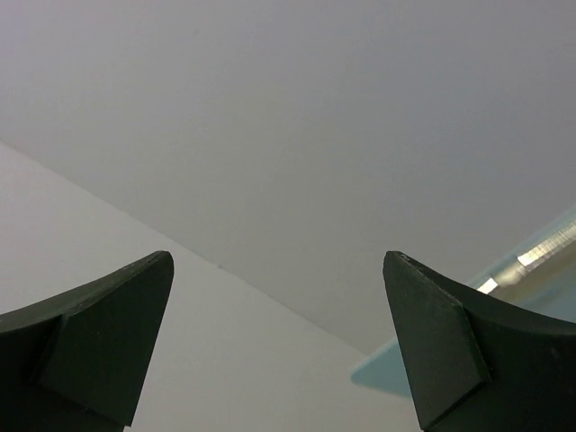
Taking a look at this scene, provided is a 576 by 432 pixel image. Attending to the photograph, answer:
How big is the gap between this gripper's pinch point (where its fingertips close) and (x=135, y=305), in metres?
0.058

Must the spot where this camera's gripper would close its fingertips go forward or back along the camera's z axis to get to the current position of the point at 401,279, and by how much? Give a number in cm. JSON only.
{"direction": "back", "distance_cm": 2.3}

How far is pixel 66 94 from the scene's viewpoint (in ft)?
1.058

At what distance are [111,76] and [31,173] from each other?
13.9cm

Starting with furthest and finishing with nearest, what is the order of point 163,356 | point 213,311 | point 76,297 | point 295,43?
point 213,311 > point 163,356 > point 295,43 > point 76,297

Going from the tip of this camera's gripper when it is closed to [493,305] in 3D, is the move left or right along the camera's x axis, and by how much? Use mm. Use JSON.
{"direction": "right", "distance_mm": 56}

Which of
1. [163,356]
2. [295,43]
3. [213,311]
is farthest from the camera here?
[213,311]

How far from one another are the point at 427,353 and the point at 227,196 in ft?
0.968

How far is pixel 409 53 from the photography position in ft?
0.902

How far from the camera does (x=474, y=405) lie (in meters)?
0.077

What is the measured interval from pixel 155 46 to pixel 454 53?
242 mm

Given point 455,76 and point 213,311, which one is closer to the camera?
point 455,76

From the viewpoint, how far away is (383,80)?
28.8 cm

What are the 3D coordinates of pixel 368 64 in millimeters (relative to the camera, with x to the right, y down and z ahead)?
(63, -127, 283)

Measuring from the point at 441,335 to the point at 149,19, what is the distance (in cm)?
31.0

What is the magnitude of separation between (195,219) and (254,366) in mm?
170

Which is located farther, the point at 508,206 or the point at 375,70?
the point at 508,206

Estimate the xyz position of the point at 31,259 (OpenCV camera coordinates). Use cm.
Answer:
(-22.8, 3.4, 30.6)

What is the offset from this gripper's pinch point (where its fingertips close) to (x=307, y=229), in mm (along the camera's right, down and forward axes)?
(24, -7, 235)

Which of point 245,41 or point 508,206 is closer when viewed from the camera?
point 245,41

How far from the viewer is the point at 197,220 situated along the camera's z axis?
39.2 cm

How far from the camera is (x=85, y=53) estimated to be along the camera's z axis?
0.986 ft

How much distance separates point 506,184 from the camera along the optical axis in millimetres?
329

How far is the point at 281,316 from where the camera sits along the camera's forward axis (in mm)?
437

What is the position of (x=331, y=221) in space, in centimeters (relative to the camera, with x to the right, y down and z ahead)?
(4.4, 0.1, 37.6)

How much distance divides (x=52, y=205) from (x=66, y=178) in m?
0.040

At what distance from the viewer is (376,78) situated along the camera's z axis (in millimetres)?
288
